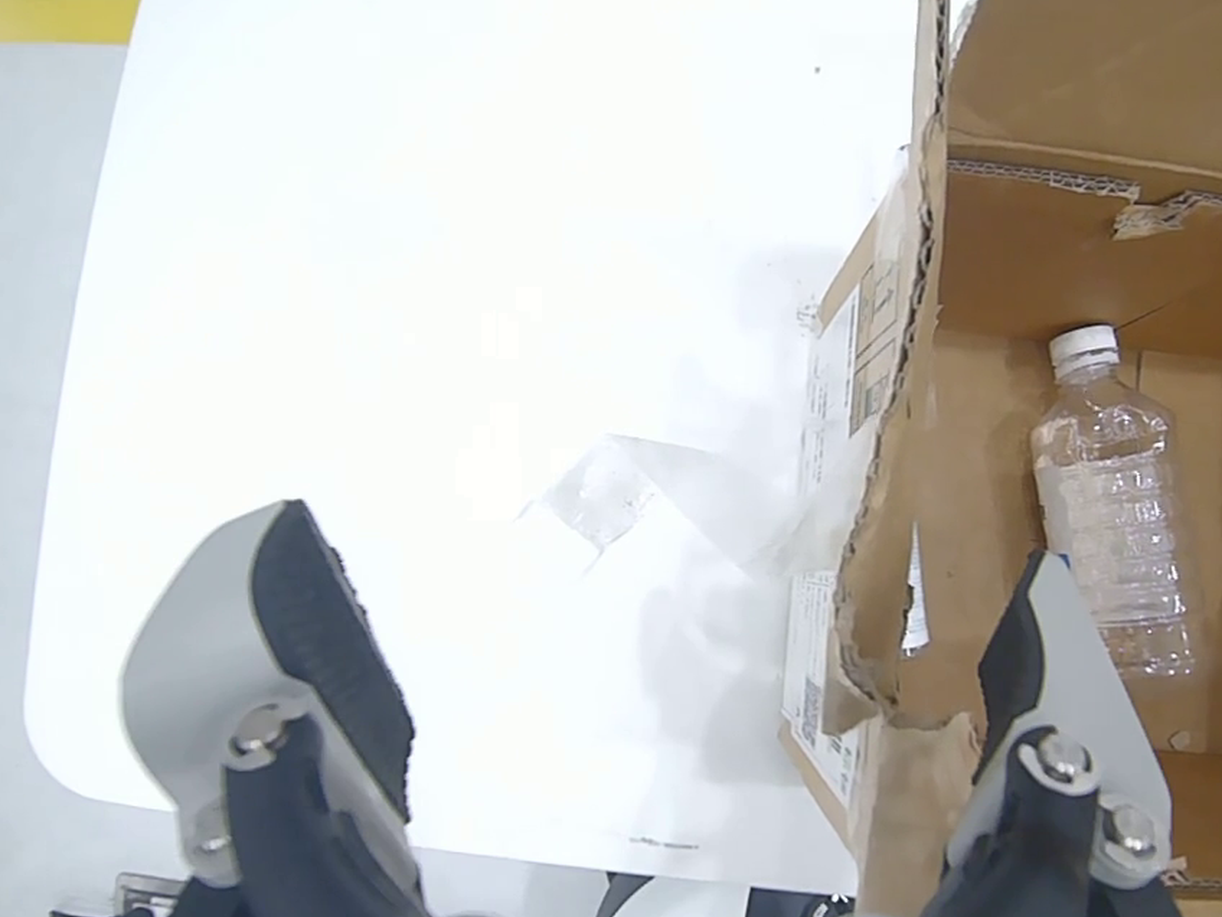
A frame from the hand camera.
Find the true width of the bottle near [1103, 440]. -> around 0.061 m
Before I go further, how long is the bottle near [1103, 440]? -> around 0.180 m
